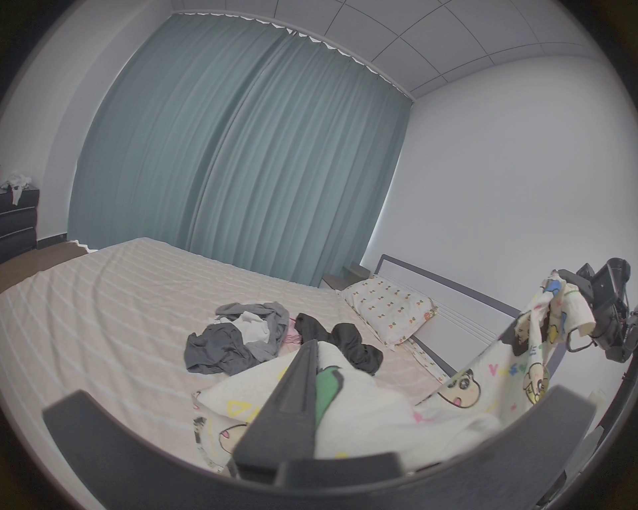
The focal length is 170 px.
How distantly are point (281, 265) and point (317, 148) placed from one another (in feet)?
3.711

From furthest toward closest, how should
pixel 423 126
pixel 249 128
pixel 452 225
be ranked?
pixel 423 126, pixel 249 128, pixel 452 225

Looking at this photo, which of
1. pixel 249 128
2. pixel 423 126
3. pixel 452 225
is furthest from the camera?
pixel 423 126

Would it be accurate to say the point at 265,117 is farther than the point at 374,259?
No

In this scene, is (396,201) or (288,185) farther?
(396,201)

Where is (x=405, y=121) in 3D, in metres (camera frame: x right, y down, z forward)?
(1.062, -1.625, 1.618)

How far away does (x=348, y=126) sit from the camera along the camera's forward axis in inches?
57.21

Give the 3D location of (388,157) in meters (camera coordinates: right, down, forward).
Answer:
(0.770, -1.075, 1.662)

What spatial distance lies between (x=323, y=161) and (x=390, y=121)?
1023 millimetres

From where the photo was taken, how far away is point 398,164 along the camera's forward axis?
1677 mm

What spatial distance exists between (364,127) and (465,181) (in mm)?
1119

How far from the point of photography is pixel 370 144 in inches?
61.41

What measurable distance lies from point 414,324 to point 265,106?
2.003 metres

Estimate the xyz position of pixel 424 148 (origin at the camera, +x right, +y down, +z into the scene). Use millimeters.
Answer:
(1038, -1039, 1345)

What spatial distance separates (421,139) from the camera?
1.394 m

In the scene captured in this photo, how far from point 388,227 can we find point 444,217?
0.589 m

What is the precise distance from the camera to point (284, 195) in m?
1.435

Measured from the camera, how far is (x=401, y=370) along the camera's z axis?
63.8 cm

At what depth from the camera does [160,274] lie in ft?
2.184

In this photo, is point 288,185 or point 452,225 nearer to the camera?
point 452,225

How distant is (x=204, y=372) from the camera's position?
13.71 inches

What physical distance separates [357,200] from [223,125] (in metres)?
1.434

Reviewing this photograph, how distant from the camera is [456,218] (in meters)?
0.956
